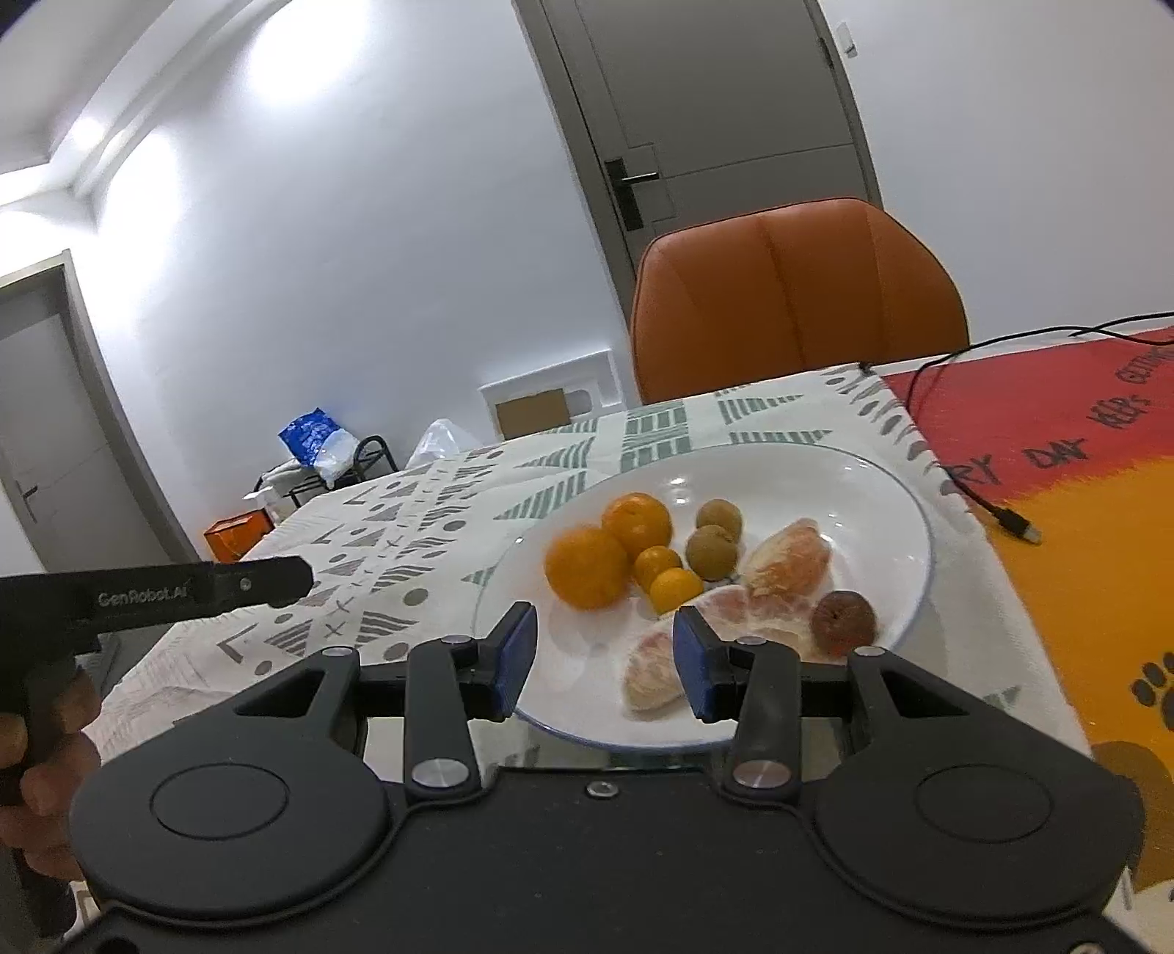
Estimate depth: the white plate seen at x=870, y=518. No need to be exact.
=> around 23 centimetres
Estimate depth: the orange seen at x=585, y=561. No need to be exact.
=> around 27 centimetres
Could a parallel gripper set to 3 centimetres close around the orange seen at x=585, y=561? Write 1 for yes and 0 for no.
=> 0
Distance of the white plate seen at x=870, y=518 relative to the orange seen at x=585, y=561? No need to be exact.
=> around 14 centimetres
